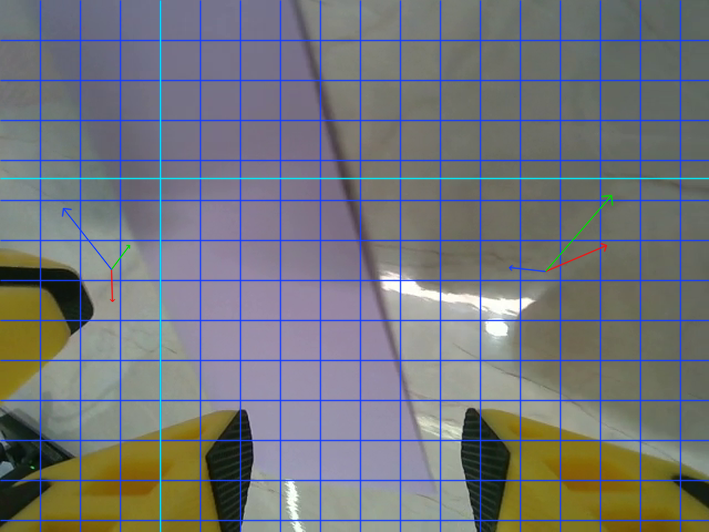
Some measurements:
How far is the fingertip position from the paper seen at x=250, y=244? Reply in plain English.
The paper seen at x=250, y=244 lies roughly 7.0 cm from the fingertips.
